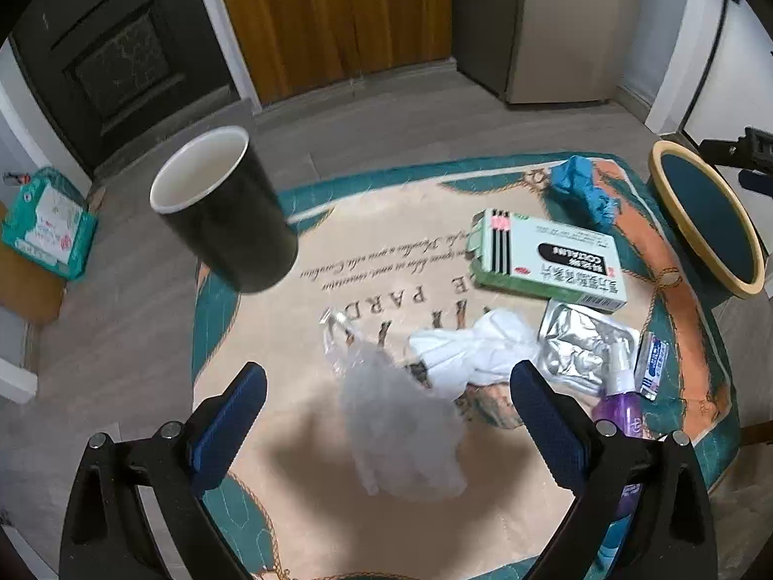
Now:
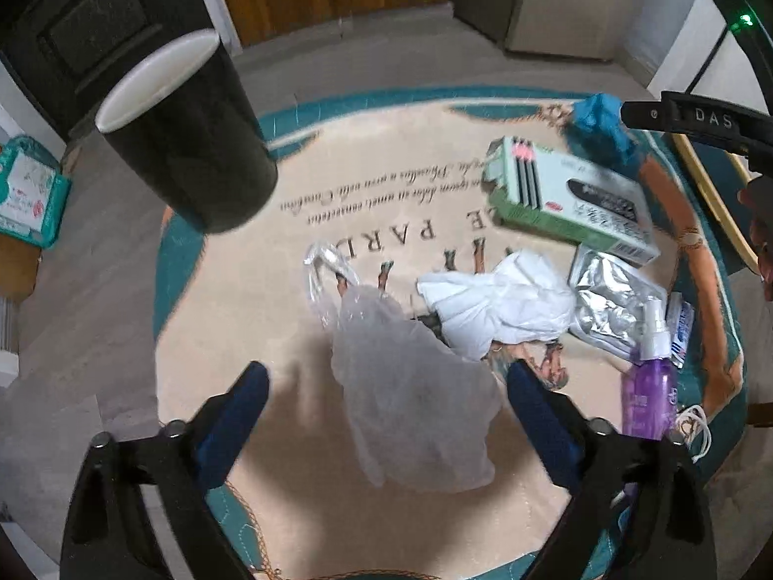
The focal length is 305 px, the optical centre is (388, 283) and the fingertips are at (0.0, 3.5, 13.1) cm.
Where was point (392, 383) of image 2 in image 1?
[385, 415]
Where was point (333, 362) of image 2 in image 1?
[341, 400]
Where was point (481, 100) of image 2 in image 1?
[469, 174]
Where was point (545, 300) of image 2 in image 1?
[511, 350]
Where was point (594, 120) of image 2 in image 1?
[569, 183]
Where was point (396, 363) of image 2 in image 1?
[388, 400]
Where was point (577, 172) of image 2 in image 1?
[549, 236]
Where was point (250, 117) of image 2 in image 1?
[273, 196]
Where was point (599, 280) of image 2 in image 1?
[566, 329]
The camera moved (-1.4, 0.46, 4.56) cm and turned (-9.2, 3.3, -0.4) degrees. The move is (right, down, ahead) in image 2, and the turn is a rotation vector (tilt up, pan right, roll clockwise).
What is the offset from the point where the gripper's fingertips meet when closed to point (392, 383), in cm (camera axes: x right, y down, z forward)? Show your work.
In image 1: (385, 415)
Lens distortion: small
With the camera's turn undone = (385, 415) rotated by (9.2, -3.3, 0.4) degrees = (367, 360)
Parallax in x = 367 − 392 = -25 px
Pixels from centre = 367 − 388 = -21 px
Depth = (focal length × move right − pixels from centre × move ahead) ÷ parallax = (305 × (-1.4) − (-21) × 4.56) ÷ (-25) = (-427 − (-95.76)) ÷ (-25) = -331.24 ÷ (-25) = 13.2 cm
Right of the camera ≈ 0.2 cm
Down from the camera ≈ 4.5 cm
Offset = (right, down, depth) − fingertips = (0.2, 4.5, 13.2) − (0.0, 3.5, 13.1) = (0.2, 1.0, 0.1) cm
Would the fingertips close on that exact spot? yes
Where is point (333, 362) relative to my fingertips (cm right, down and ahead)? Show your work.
In image 1: (341, 400)
Lens distortion: too large to triangulate
Depth by eye ≈ 15.2 cm
Right of the camera ≈ -2.8 cm
Down from the camera ≈ 4.1 cm
Offset = (right, down, depth) − fingertips = (-2.8, 4.1, 15.2) − (0.0, 3.5, 13.1) = (-2.8, 0.6, 2.1) cm
Would the fingertips close on that exact spot? no
